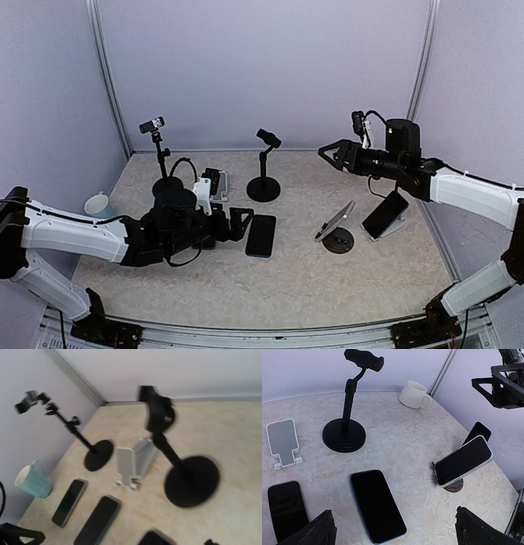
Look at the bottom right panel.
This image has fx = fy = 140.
[request] Not the length, the width: how wide is the white mug at pixel x=414, y=394? Report lengths in centimeters.
[reply] roughly 12.9 centimetres
[request] The white mug at pixel x=414, y=394 and the phone at pixel x=463, y=460: which is further from the camera?
[reply] the white mug
